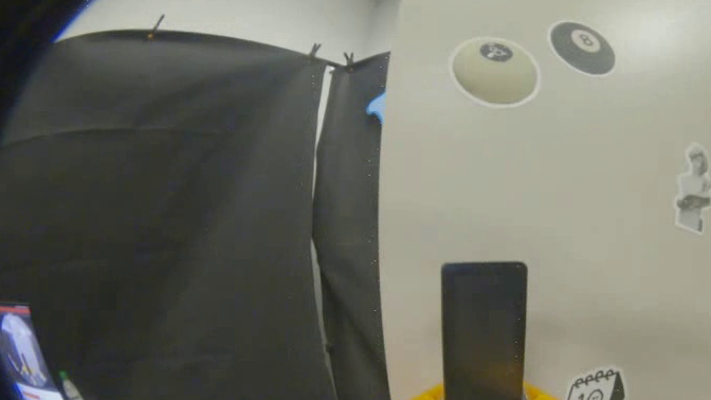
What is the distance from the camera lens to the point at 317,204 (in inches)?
44.86

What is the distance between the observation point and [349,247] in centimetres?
103.9

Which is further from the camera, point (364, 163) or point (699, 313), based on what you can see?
point (364, 163)

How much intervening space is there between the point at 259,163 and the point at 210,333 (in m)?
0.571

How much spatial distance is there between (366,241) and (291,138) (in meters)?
0.462

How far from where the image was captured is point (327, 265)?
108.0 cm

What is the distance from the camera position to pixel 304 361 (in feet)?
3.199

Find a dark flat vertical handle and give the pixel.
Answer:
(484,346)

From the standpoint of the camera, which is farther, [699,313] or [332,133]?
[332,133]

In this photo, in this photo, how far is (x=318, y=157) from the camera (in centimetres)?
118.2

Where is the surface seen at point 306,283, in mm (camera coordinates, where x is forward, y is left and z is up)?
(1048, 166, -287)

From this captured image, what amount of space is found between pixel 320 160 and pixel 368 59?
1.509ft

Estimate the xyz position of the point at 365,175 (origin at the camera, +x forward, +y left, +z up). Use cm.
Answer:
(105.5, -2.8, 8.7)

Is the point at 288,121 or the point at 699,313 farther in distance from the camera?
the point at 288,121

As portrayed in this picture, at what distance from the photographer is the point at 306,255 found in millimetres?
1068

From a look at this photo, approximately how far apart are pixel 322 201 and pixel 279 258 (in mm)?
255

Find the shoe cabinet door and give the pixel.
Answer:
(609, 229)

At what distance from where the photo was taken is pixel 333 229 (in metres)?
1.086

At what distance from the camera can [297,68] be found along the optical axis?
113.2cm
